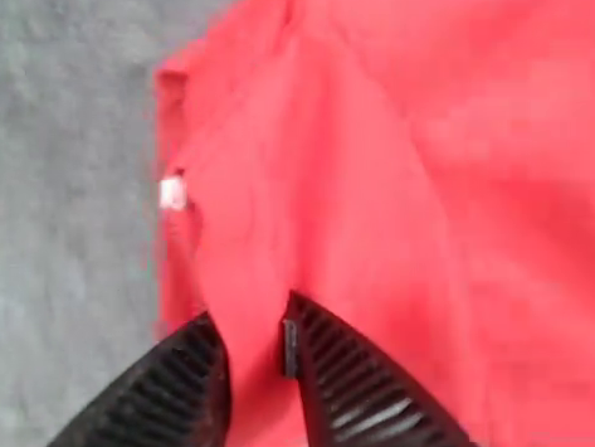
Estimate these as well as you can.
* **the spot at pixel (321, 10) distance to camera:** 12.3 centimetres
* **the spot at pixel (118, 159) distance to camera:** 14.7 centimetres
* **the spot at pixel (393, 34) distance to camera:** 12.5 centimetres
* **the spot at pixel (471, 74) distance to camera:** 12.9 centimetres
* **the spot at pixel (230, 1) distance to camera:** 12.6 centimetres
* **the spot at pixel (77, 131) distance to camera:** 14.4 centimetres
